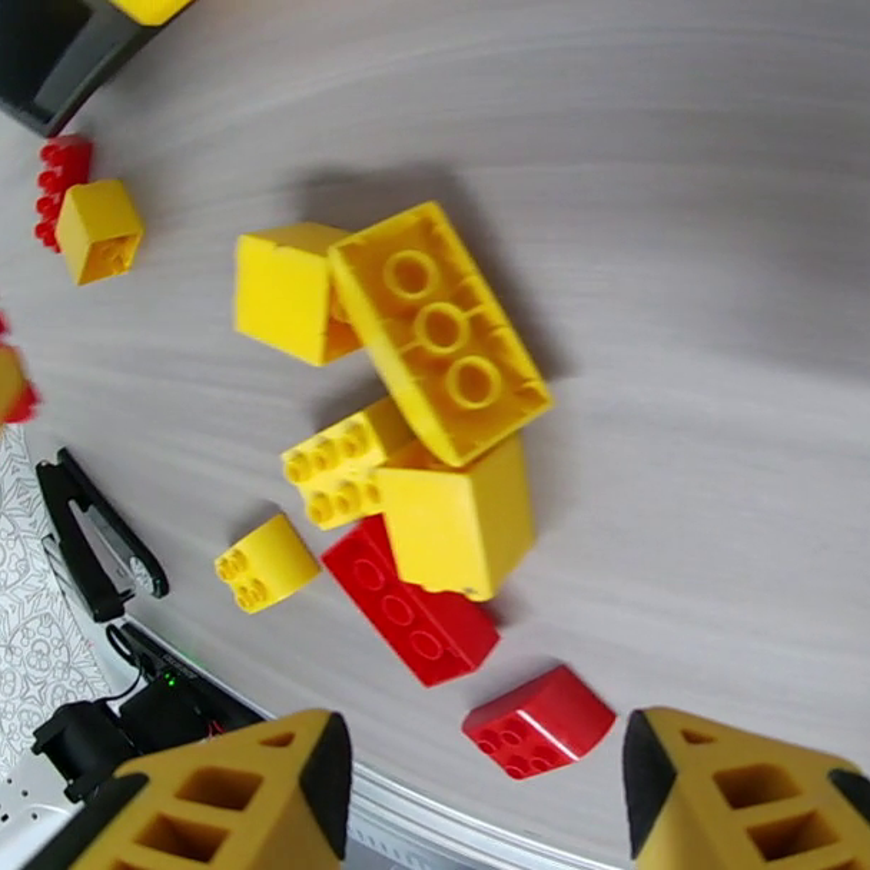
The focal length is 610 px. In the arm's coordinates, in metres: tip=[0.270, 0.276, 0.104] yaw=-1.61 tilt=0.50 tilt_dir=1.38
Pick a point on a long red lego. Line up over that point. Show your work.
Long red lego: at (438, 633)
Going straight down, the gripper lands at: (662, 501)
Gap right in the picture ≈ -0.065 m
Gap up in the picture ≈ -0.059 m
Picture right, in the arm's axes = (cos(yaw), sin(yaw)) = (cos(-1.61), sin(-1.61)) = (-0.039, -0.999)
Picture up, in the arm's axes = (-sin(yaw), cos(yaw)) = (0.999, -0.039)
Move = gap right × picture right + gap up × picture up = -0.065 × (-0.039, -0.999) + (-0.059) × (0.999, -0.039) = (-0.056, 0.067) m
Goal = tip + move = (0.270, 0.276) + (-0.056, 0.067) = (0.214, 0.343) m
Length of the move = √((-0.056)² + 0.067²) = 0.087 m
Lined up already (within 0.02 m)? 0.087 ≥ 0.02, so no
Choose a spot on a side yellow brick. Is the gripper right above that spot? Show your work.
Side yellow brick: at (458, 524)
Going straight down, the gripper lands at: (662, 501)
Gap right in the picture ≈ -0.047 m
Gap up in the picture ≈ -0.003 m
Picture right, in the arm's axes = (cos(yaw), sin(yaw)) = (cos(-1.61), sin(-1.61)) = (-0.039, -0.999)
Picture up, in the arm's axes = (-sin(yaw), cos(yaw)) = (0.999, -0.039)
Move = gap right × picture right + gap up × picture up = -0.047 × (-0.039, -0.999) + (-0.003) × (0.999, -0.039) = (-0.001, 0.047) m
Goal = tip + move = (0.270, 0.276) + (-0.001, 0.047) = (0.269, 0.323) m
Length of the move = √((-0.001)² + 0.047²) = 0.047 m
Lined up (within 0.02 m)? 0.047 ≥ 0.02, so no
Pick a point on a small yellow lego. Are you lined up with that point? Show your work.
Small yellow lego: at (98, 225)
Going straight down, the gripper lands at: (662, 501)
Gap right in the picture ≈ -0.240 m
Gap up in the picture ≈ 0.089 m
Picture right, in the arm's axes = (cos(yaw), sin(yaw)) = (cos(-1.61), sin(-1.61)) = (-0.039, -0.999)
Picture up, in the arm's axes = (-sin(yaw), cos(yaw)) = (0.999, -0.039)
Move = gap right × picture right + gap up × picture up = -0.240 × (-0.039, -0.999) + 0.089 × (0.999, -0.039) = (0.098, 0.236) m
Goal = tip + move = (0.270, 0.276) + (0.098, 0.236) = (0.368, 0.512) m
Length of the move = √(0.098² + 0.236²) = 0.256 m
Lined up (within 0.02 m)? 0.256 ≥ 0.02, so no
